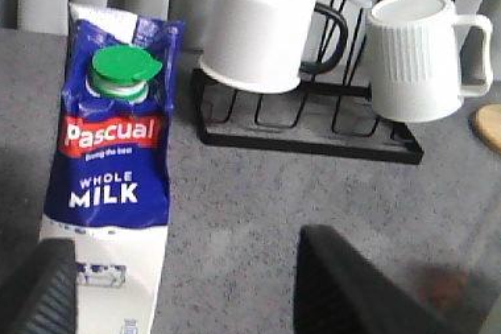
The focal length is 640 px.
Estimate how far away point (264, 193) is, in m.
0.571
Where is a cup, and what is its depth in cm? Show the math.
Pixel: (410, 52)
Opposite edges: (367, 58), (489, 58)
Apparent size = 489 − 367 = 122 px
Real size ≈ 10.7 cm
Distance = focal length × real size ÷ apparent size = 640 × 10.7 ÷ 122 = 56.1 cm
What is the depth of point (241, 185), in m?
0.576
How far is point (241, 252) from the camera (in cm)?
50.2
